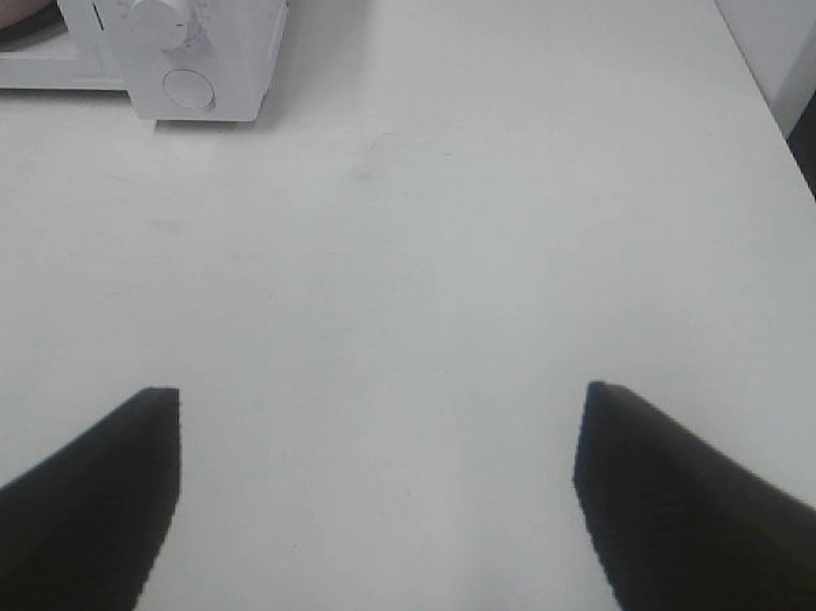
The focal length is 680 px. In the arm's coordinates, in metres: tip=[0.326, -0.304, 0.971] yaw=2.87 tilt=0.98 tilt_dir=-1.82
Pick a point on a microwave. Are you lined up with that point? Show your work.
Microwave: pixel (180, 32)
Spot straight below the gripper: below the image
Gap right in the image ≈ -0.128 m
Gap up in the image ≈ 0.336 m
Image right, in the arm's axes = (cos(yaw), sin(yaw)) = (cos(2.87), sin(2.87)) = (-0.963, 0.268)
Image up, in the arm's axes = (-sin(yaw), cos(yaw)) = (-0.268, -0.963)
Move = gap right × image right + gap up × image up = -0.128 × (-0.963, 0.268) + 0.336 × (-0.268, -0.963) = (0.033, -0.358) m
Target = tip + move = (0.326, -0.304) + (0.033, -0.358) = (0.359, -0.662) m
Distance to move = √(0.033² + (-0.358)²) = 0.360 m
Lined up (within 0.02 m)? 0.360 ≥ 0.02, so no
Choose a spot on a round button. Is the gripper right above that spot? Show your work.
Round button: pixel (186, 86)
Spot straight below the gripper: below the image
Gap right in the image ≈ -0.139 m
Gap up in the image ≈ 0.347 m
Image right, in the arm's axes = (cos(yaw), sin(yaw)) = (cos(2.87), sin(2.87)) = (-0.963, 0.268)
Image up, in the arm's axes = (-sin(yaw), cos(yaw)) = (-0.268, -0.963)
Move = gap right × image right + gap up × image up = -0.139 × (-0.963, 0.268) + 0.347 × (-0.268, -0.963) = (0.041, -0.371) m
Target = tip + move = (0.326, -0.304) + (0.041, -0.371) = (0.367, -0.675) m
Distance to move = √(0.041² + (-0.371)²) = 0.373 m
Lined up (within 0.02 m)? 0.373 ≥ 0.02, so no
